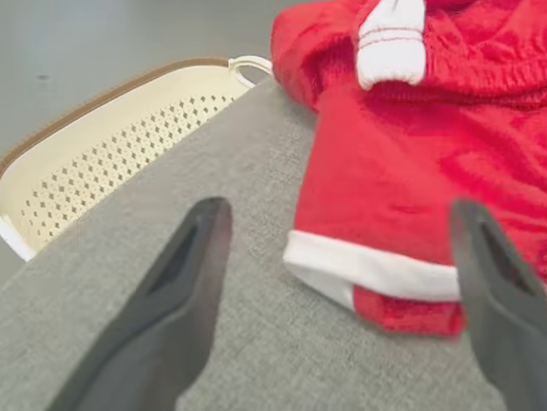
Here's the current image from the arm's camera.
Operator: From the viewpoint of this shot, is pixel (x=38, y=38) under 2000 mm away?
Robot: yes
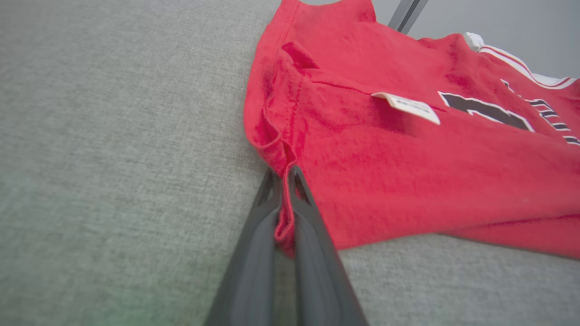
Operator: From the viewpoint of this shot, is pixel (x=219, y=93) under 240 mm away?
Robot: yes
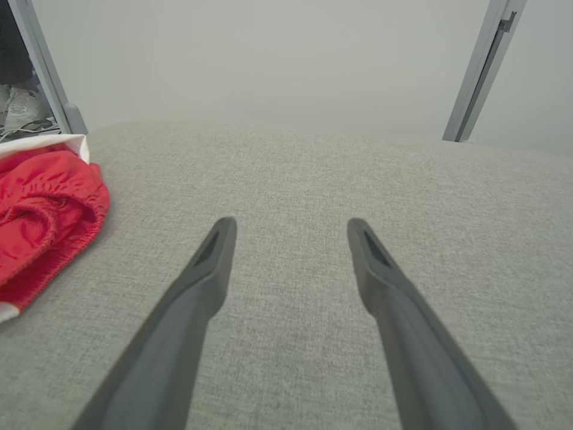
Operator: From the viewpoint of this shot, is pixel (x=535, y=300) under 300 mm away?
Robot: yes
